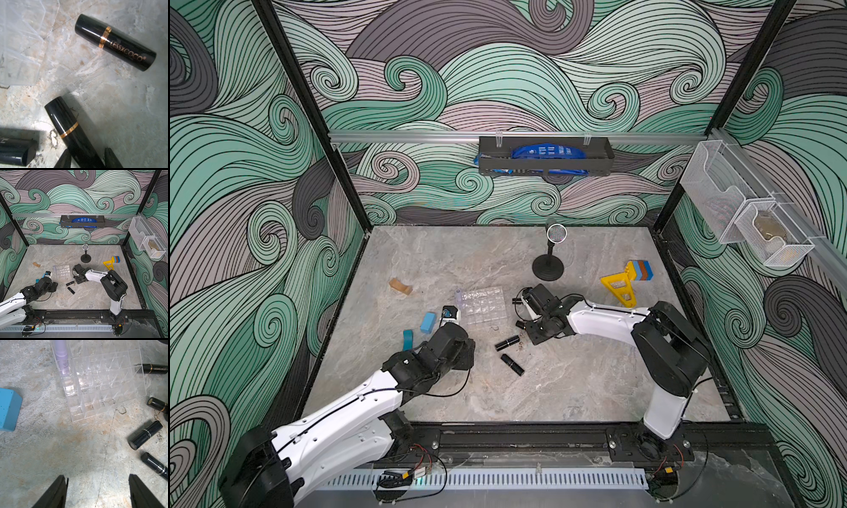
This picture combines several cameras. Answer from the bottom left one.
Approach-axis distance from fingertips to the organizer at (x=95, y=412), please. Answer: Around 0.130 metres
